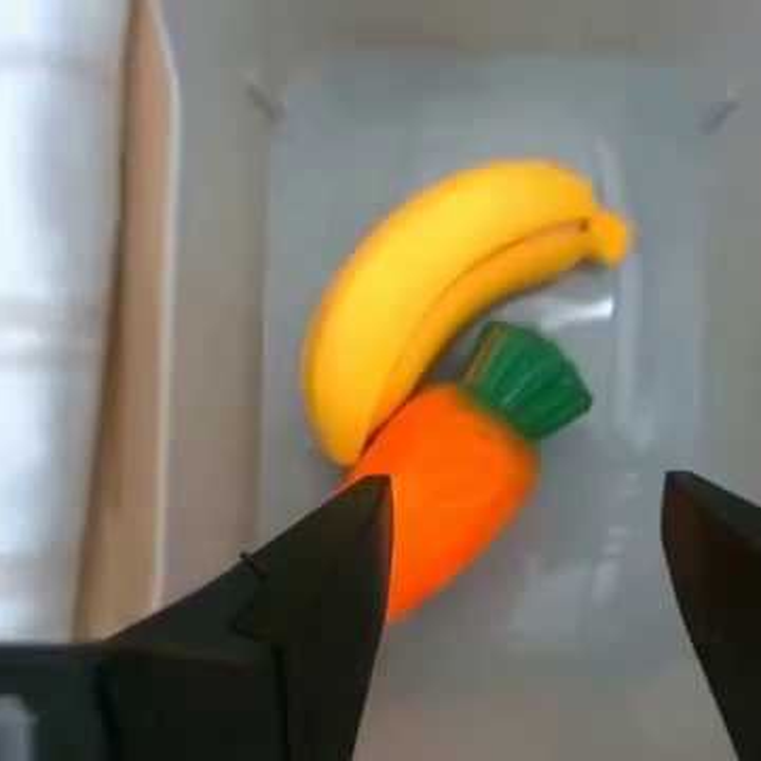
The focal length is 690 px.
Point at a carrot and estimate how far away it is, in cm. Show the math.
Pixel: (453, 447)
Opposite edges: (397, 415), (511, 519)
Size in pixels = √((511 − 397)² + (519 − 415)²) = 154 px
Physical size ≈ 3.6 cm
Distance from the camera = focal length × physical size ÷ size in pixels = 690 × 3.6 ÷ 154 = 16.1 cm
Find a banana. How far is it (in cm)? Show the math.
Pixel: (491, 233)
Opposite edges: (304, 388), (581, 180)
Size in pixels = √((581 − 304)² + (388 − 180)²) = 346 px
Physical size ≈ 8.6 cm
Distance from the camera = focal length × physical size ÷ size in pixels = 690 × 8.6 ÷ 346 = 17.2 cm
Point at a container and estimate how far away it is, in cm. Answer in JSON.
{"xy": [726, 106], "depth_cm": 19.7}
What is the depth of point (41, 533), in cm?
16.4
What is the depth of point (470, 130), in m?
0.193
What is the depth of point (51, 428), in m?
0.166
